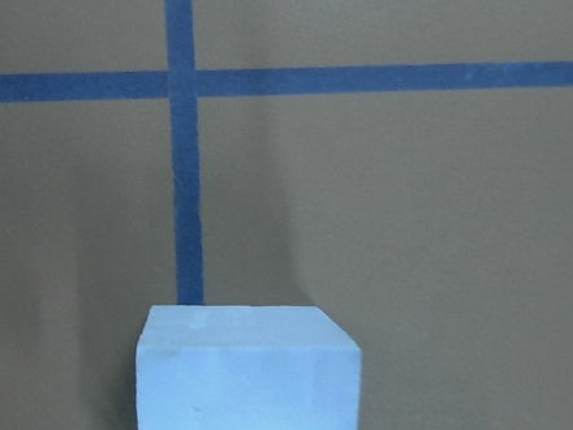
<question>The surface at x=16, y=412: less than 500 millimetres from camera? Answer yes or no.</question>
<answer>yes</answer>
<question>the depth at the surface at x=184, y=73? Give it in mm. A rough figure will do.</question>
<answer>approximately 216 millimetres</answer>
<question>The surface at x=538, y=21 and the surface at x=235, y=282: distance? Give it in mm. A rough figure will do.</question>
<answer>approximately 154 millimetres</answer>
